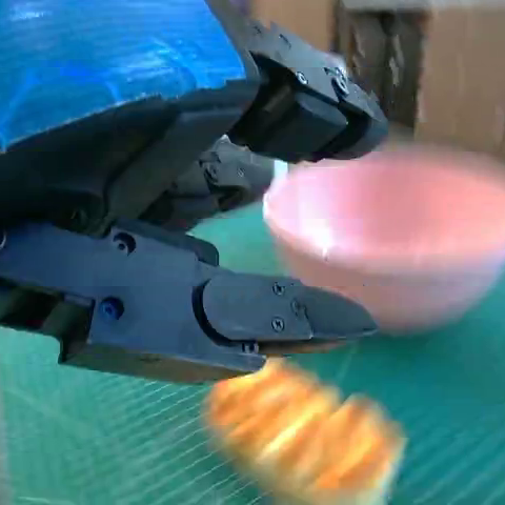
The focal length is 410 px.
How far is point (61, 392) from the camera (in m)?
0.309
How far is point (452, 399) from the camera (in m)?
0.268
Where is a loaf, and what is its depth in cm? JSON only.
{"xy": [307, 438], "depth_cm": 22.0}
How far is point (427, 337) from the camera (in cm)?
31.9
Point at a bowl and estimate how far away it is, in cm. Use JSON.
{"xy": [408, 237], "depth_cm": 39.0}
